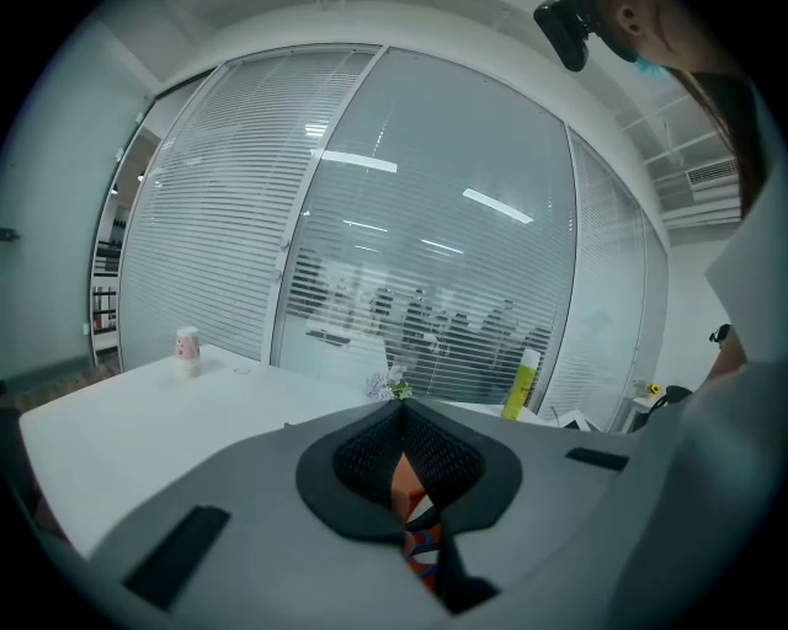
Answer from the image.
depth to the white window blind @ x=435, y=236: 55 centimetres.
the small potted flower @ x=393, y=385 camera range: 46 centimetres.
